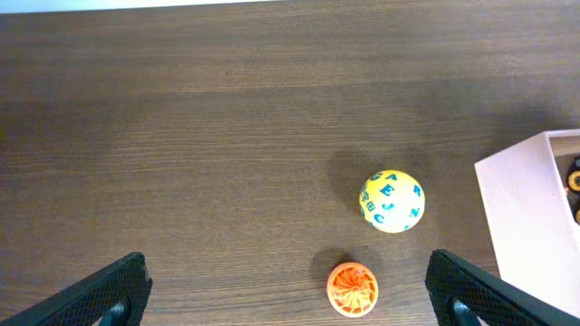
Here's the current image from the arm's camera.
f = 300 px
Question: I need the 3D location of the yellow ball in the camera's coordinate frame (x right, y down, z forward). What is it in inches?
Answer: [3.9, 1.4, 11.4]

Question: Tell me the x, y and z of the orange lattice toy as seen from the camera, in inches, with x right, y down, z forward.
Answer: [2.3, 4.9, 11.7]

